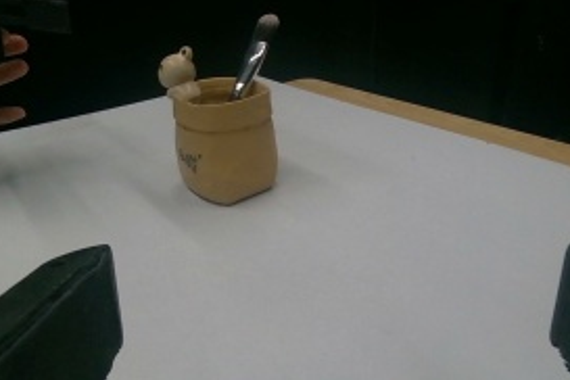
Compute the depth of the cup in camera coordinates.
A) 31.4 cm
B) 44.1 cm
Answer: A) 31.4 cm
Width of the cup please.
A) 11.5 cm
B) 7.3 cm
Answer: B) 7.3 cm
